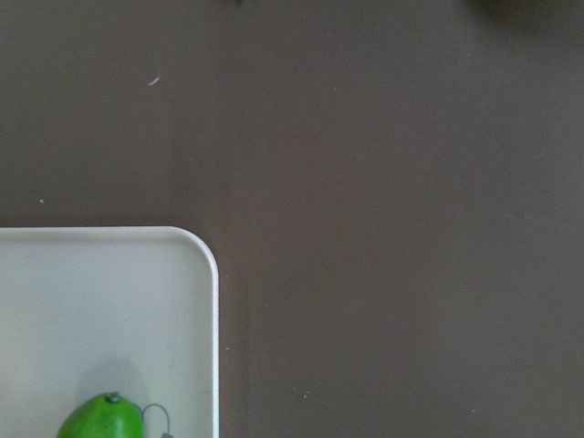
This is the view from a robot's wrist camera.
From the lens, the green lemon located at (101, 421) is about 0.271 m away.
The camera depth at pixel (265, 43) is 0.278 m.
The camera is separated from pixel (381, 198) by 0.263 m.
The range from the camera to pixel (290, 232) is 0.274 m.
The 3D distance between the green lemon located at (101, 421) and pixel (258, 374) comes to 0.105 m.
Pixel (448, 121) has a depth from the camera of 0.255 m.
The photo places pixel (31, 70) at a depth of 0.315 m.
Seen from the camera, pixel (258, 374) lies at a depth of 0.278 m.
